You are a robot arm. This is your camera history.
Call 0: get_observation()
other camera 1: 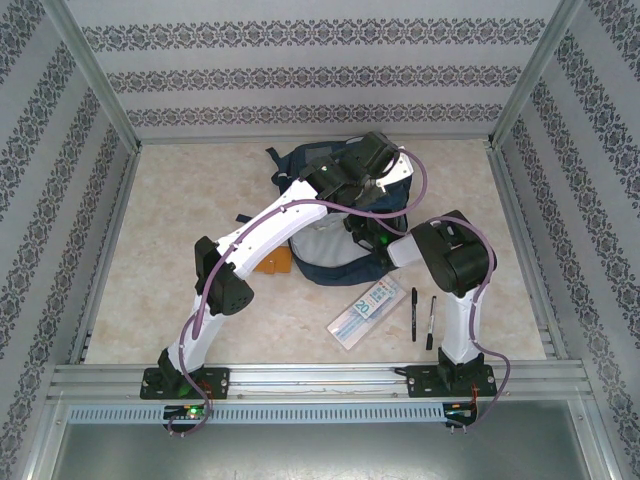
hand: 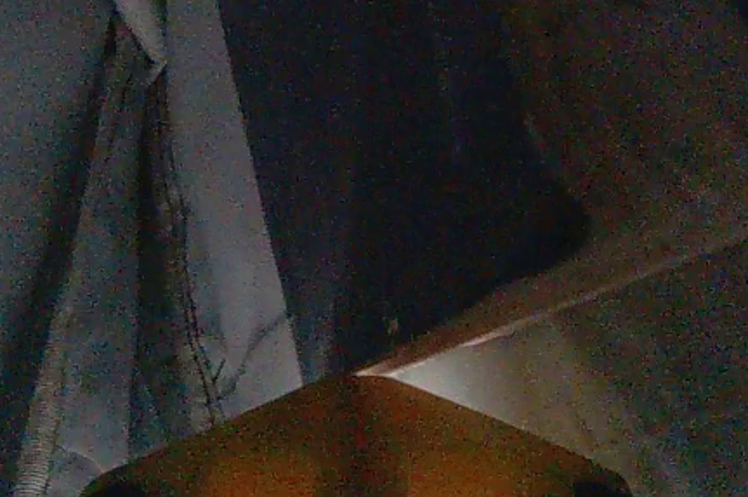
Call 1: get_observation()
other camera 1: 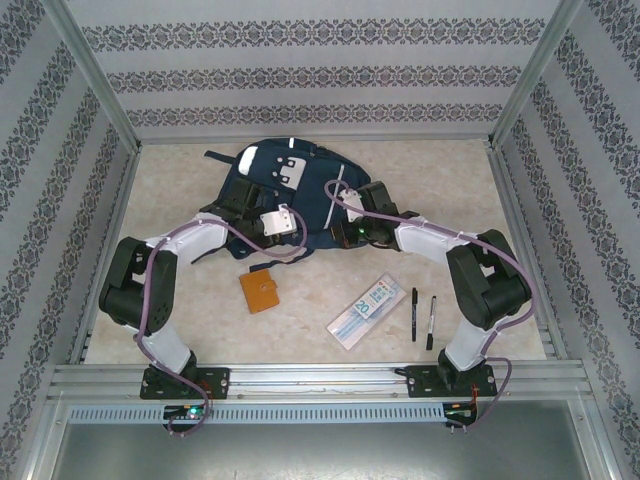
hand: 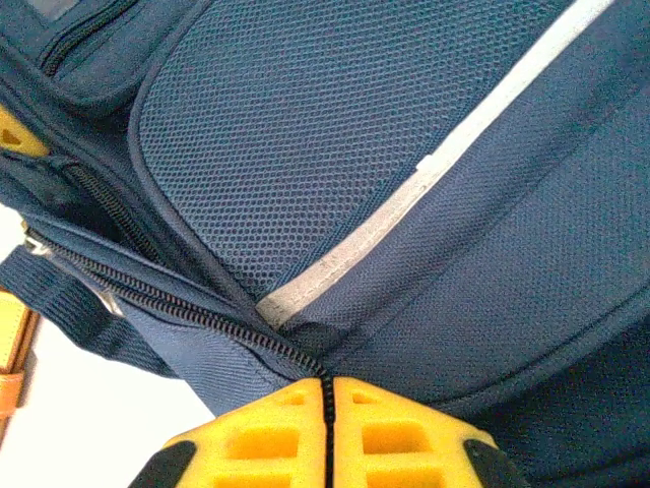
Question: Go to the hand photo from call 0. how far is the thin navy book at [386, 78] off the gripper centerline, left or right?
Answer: 6 millimetres to the right.

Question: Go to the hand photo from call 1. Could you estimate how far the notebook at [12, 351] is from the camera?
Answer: Around 211 millimetres.

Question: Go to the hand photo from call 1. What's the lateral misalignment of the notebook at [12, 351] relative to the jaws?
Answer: 167 millimetres to the left.

